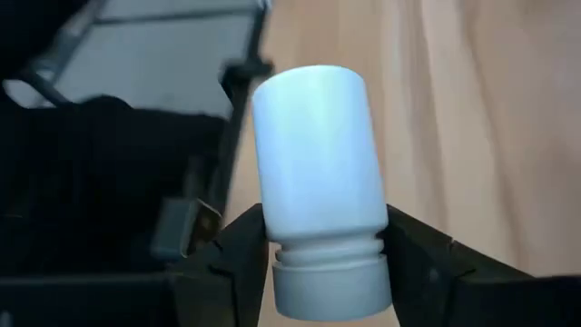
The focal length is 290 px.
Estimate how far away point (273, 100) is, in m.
0.090
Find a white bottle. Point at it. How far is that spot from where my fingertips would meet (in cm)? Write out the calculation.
Where the fingertips would meet: at (320, 214), depth ≈ 10.9 cm
White bottle: at (323, 203), depth ≈ 8.1 cm
Ahead = object depth − fingertip depth = 8.1 − 10.9 = -2.8 cm
Right of the fingertips ≈ -0.2 cm
Down from the fingertips ≈ -0.8 cm
Straight-line distance = √(ahead² + right² + down²) = √((-2.8)² + (-0.2)² + (-0.8)²) = 2.9 cm
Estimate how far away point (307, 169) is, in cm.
8.4
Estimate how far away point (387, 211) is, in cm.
9.4
